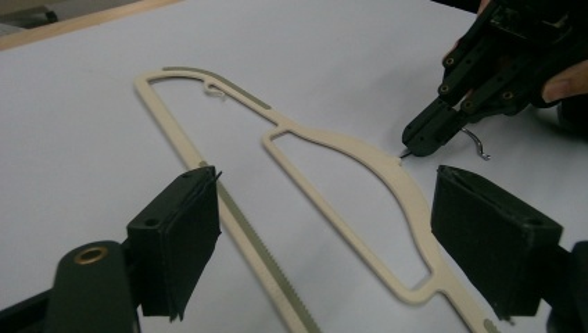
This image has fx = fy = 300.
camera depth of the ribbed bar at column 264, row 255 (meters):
0.17
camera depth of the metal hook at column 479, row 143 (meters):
0.24
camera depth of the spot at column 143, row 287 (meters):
0.07
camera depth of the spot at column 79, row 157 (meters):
0.22
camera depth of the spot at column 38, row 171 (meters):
0.21
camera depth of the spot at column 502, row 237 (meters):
0.07
